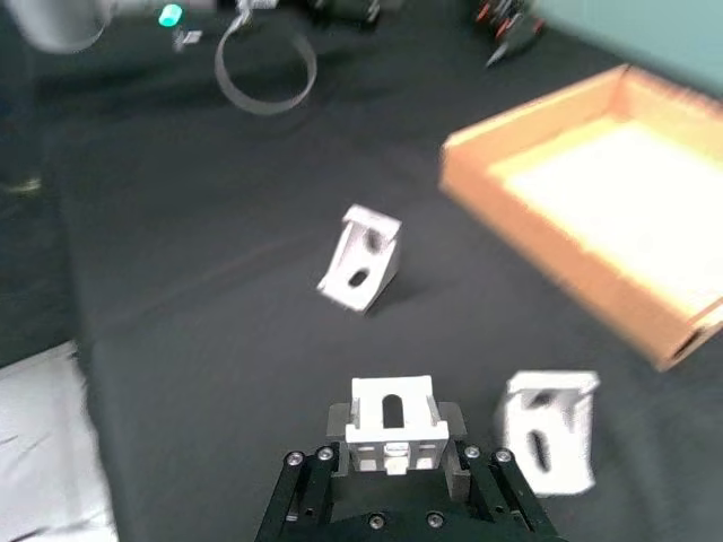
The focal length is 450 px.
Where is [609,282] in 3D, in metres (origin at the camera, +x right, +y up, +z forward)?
(0.141, -0.006, 0.250)

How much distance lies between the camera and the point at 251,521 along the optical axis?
0.659 feet

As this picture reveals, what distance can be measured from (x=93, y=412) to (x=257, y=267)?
4.98 inches

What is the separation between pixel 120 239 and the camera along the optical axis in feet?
1.057

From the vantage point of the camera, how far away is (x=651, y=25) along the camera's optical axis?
0.491 m

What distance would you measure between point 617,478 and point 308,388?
15.6 centimetres

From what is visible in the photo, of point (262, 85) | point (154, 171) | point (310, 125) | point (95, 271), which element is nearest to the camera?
point (95, 271)

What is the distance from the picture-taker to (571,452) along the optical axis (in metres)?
0.206

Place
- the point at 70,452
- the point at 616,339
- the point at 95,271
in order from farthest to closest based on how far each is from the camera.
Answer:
the point at 70,452 → the point at 95,271 → the point at 616,339

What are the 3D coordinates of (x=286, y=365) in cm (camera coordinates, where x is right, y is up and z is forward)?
(-4.2, -5.3, 25.1)

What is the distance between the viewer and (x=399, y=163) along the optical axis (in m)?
0.374

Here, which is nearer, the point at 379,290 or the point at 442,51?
the point at 379,290

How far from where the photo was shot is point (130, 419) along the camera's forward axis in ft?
0.768

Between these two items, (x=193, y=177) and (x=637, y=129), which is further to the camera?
(x=637, y=129)

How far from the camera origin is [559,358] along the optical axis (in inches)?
9.81

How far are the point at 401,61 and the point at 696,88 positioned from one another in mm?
300

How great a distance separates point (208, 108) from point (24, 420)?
3.259 ft

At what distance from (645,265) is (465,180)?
13.1 centimetres

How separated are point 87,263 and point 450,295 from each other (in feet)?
0.818

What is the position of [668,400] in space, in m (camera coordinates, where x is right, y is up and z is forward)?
(0.161, -0.067, 0.231)

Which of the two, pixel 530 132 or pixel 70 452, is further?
pixel 70 452

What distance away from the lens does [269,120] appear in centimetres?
42.4

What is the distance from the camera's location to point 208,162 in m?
0.382
